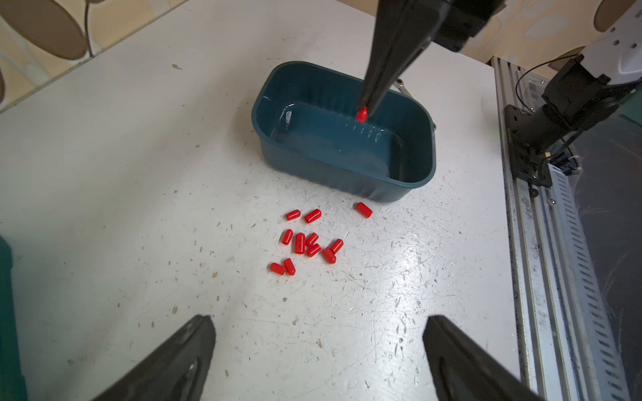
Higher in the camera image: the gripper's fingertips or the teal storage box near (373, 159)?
The teal storage box near (373, 159).
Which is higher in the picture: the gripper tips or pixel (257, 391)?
The gripper tips.
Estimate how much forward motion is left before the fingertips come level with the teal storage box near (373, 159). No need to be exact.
Roughly 29 centimetres.
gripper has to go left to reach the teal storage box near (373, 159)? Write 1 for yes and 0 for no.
0
